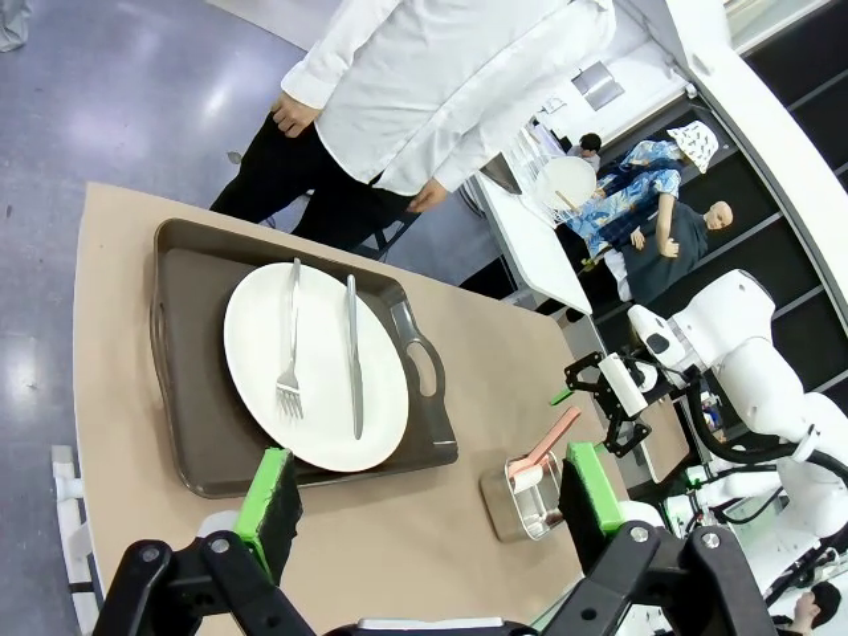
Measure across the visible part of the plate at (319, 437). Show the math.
Real span ≈ 25.1 cm
Edges: (250, 275), (381, 461)
Span in pixels = √((381 - 250)² + (461 - 275)²) = 228 px
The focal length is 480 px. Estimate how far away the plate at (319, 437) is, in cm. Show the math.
Distance = focal length · real span / span in pixels = 480 · 25.1 / 228 = 52.8 cm
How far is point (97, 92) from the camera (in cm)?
127.1
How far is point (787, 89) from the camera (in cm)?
312.5
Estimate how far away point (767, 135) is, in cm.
328.9
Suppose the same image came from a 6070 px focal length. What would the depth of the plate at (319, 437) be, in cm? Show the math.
Distance = focal length · real span / span in pixels = 6070 · 25.1 / 228 = 668.2 cm
